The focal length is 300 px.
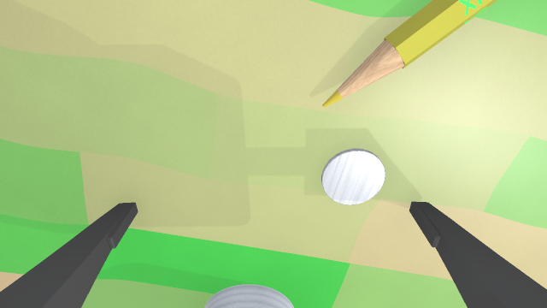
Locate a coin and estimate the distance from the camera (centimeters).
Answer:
(352,176), 10.7 centimeters

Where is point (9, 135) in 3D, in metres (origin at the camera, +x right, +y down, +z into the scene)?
(-0.089, -0.006, 0.101)

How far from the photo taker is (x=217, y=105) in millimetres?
97

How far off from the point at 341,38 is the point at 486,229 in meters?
0.097

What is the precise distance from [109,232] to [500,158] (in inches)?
5.38

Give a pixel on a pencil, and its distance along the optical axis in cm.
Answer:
(410, 42), 8.0 cm

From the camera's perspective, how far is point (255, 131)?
0.101 m

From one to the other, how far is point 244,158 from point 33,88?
70mm

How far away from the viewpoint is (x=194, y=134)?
4.00 inches

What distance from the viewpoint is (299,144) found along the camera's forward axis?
0.104m

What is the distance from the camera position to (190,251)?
12.5 cm

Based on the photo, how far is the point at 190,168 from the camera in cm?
10.7

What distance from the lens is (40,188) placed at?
110 mm

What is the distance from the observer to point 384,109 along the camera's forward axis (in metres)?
0.098

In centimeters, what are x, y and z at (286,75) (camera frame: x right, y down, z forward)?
(0.4, -2.5, 9.3)
